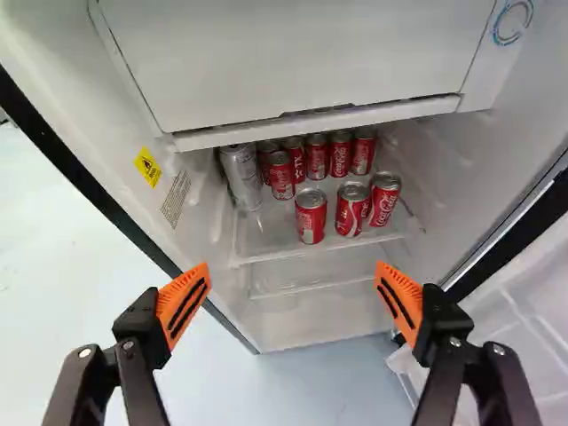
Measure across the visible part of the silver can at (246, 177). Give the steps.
Physical size ≈ 6.5 cm
Edges: (228, 180), (259, 175)
Size in pixels = √((259 - 228)² + (180 - 175)²) = 31 px
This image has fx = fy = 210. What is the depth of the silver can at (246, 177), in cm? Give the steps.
Distance from the camera = focal length × physical size / size in pixels = 210 × 6.5 / 31 = 44.0 cm
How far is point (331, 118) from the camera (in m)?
0.246
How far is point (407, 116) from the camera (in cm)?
25.5
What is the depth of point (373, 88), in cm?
22.1
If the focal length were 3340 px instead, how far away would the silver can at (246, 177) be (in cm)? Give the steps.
Distance from the camera = focal length × physical size / size in pixels = 3340 × 6.5 / 31 = 700.3 cm
